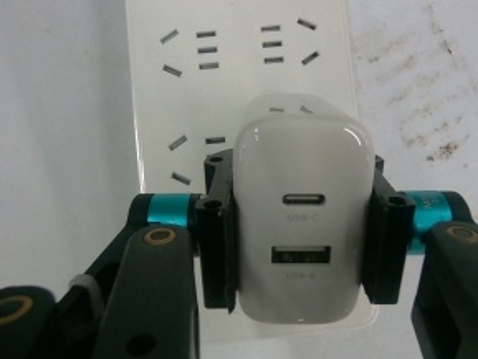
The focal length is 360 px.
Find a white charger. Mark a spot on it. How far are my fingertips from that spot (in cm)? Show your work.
Where the fingertips would meet: pixel (289, 219), depth ≈ 11.2 cm
White charger: pixel (303, 146), depth ≈ 8.0 cm
Ahead = object depth - fingertip depth = 8.0 - 11.2 = -3.2 cm
Right of the fingertips ≈ 0.1 cm
Down from the fingertips ≈ -1.8 cm
Total distance = √(ahead² + right² + down²) = √((-3.2)² + 0.1² + (-1.8)²) = 3.7 cm
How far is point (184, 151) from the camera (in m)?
0.14
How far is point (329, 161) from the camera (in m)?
0.08
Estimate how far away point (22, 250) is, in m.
0.16
